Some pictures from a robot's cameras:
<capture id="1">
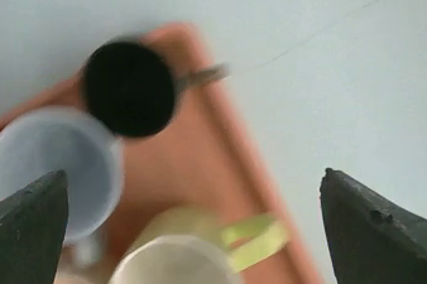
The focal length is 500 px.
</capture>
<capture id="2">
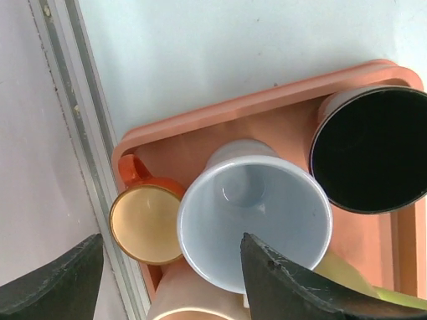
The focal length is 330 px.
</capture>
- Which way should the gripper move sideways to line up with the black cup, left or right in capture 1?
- Left.
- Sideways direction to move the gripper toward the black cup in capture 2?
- Right.
